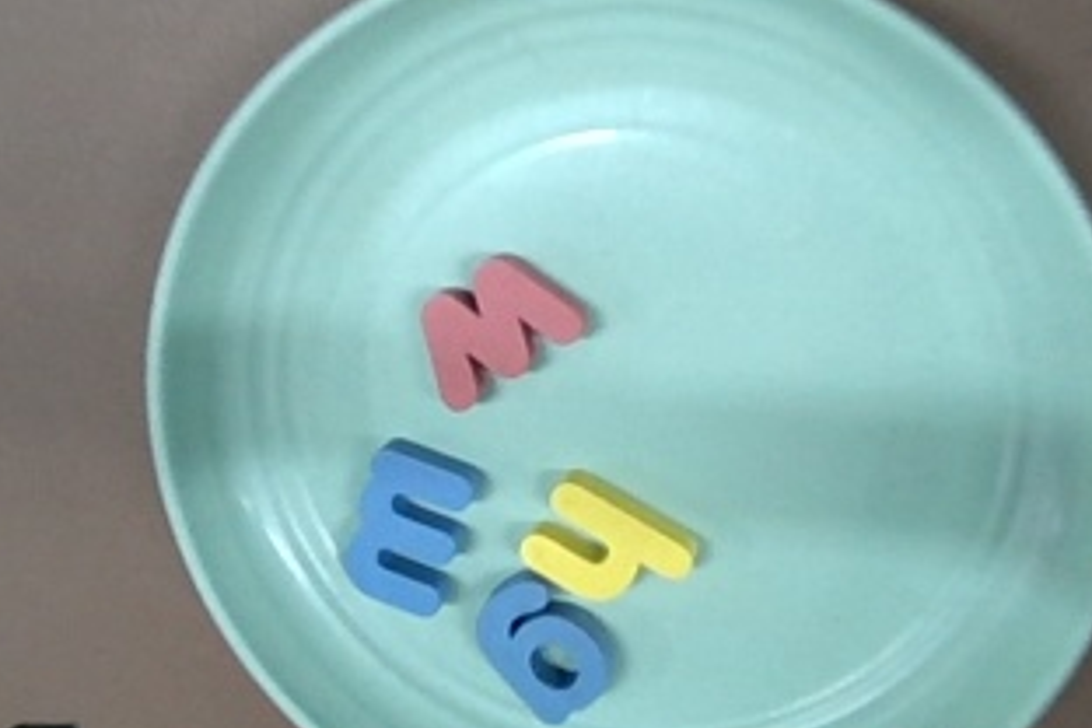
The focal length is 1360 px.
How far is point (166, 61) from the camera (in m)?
0.297
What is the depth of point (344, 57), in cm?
26.8
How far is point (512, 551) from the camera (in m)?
0.306
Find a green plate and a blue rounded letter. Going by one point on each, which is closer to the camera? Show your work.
Green plate: at (915, 313), depth: about 27.5 cm
Blue rounded letter: at (547, 649), depth: about 31.0 cm
Compare the depths: 27.5 < 31.0
Closer: green plate
